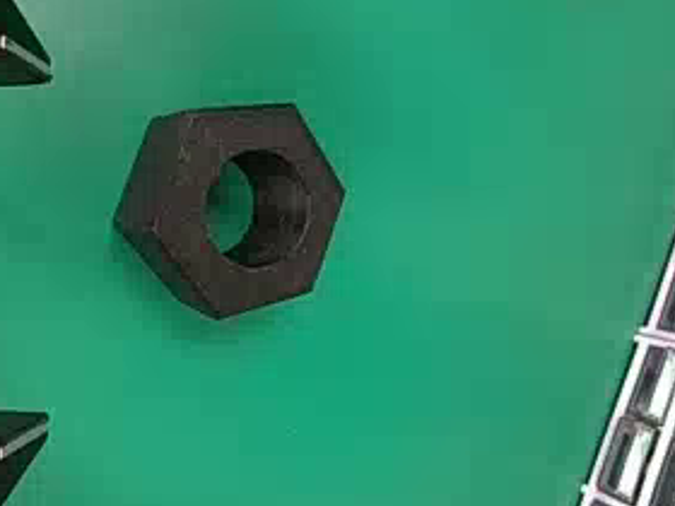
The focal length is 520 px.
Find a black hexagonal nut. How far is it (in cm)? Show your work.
Location: (232, 283)
Edges: (119, 212), (338, 212)
Size in the image = 338 − 119 = 219 px
Physical size ≈ 9.8 cm
Depth = focal length × physical size ÷ size in the image = 520 × 9.8 ÷ 219 = 23.3 cm
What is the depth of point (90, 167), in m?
0.230
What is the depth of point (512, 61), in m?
0.380
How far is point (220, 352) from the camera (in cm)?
27.5
